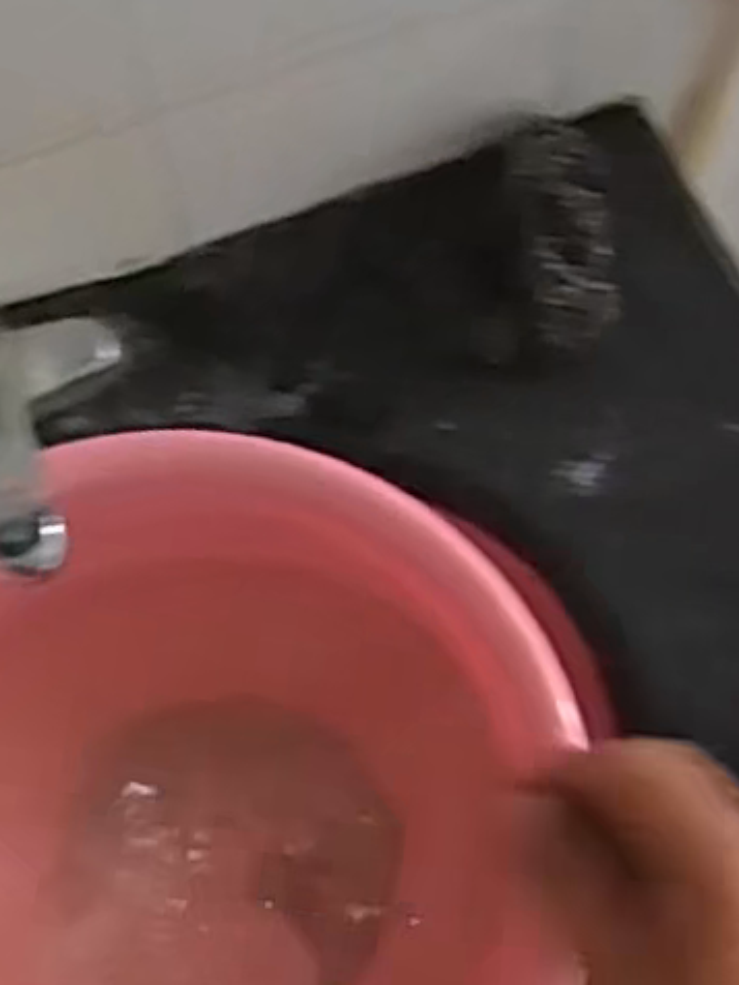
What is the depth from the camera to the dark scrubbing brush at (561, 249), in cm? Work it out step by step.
Edge pixels: (546, 118), (581, 348)
True size across the line of sight ≈ 11.2 cm
Apparent size = √((581 - 546)² + (348 - 118)²) = 233 px
Focal length ≈ 1300 px
Distance = focal length × true size / apparent size = 1300 × 11.2 / 233 = 62.5 cm
